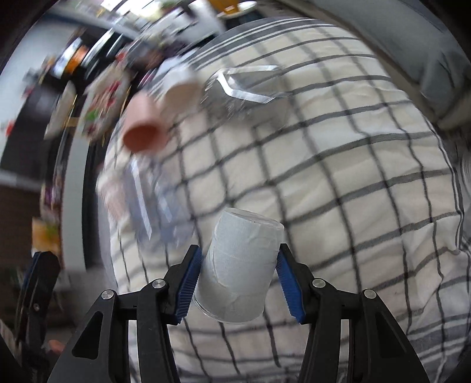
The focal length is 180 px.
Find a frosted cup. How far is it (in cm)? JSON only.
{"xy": [239, 264], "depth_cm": 9.8}
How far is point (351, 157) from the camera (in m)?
0.16
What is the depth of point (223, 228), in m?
0.11
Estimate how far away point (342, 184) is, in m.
0.16
